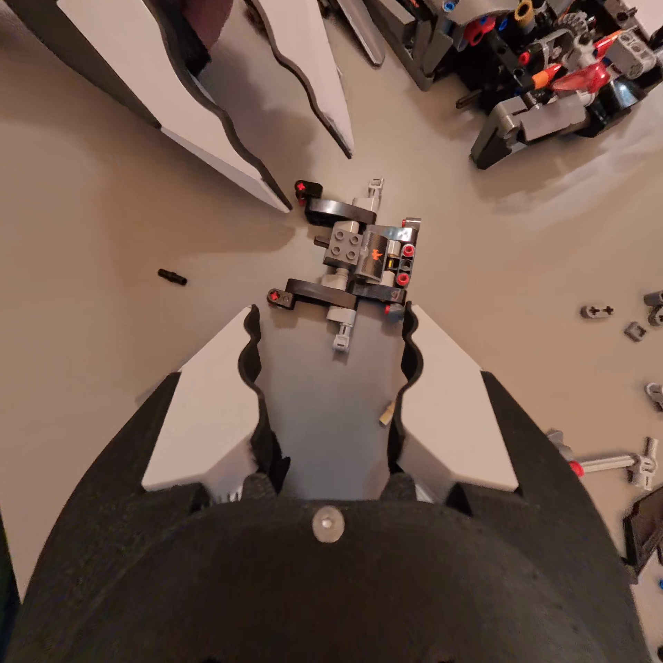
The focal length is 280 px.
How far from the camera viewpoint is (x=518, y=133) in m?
0.148

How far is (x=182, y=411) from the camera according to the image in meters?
0.075

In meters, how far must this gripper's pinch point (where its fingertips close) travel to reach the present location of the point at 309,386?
0.047

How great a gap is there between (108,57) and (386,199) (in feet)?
0.447

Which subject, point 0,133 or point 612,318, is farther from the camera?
point 0,133

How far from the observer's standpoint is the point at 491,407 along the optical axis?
77mm

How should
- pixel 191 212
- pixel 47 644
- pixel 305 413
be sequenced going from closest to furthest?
pixel 47 644
pixel 305 413
pixel 191 212

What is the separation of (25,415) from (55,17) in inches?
7.25

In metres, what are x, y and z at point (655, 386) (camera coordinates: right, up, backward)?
(0.169, -0.029, -0.145)

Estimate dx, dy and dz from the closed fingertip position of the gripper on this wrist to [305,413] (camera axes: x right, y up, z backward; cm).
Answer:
(-1.5, -6.0, 0.0)

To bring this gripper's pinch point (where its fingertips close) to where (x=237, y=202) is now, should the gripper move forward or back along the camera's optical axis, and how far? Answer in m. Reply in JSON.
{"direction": "forward", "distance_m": 0.020}

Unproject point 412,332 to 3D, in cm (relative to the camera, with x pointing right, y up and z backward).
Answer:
(3.2, 0.0, -10.8)

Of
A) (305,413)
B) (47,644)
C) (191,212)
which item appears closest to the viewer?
(47,644)

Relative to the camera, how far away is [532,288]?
0.520ft

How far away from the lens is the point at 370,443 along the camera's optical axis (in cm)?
14.9

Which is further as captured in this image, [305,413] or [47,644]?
[305,413]

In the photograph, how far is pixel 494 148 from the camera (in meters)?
0.153

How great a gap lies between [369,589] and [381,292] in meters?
0.122

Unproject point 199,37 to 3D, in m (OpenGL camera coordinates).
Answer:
(-0.070, 0.156, -0.148)

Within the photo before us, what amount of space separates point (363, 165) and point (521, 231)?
0.103 m

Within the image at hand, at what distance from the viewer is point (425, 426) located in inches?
2.82

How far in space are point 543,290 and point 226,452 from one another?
0.180m

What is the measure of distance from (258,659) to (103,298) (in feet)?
0.629

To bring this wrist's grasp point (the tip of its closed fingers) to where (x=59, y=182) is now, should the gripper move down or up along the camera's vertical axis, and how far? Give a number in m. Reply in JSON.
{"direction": "up", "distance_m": 0.080}

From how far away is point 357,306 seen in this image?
0.527 feet

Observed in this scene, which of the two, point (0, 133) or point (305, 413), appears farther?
point (0, 133)

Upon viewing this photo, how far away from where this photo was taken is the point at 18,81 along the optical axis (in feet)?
0.625
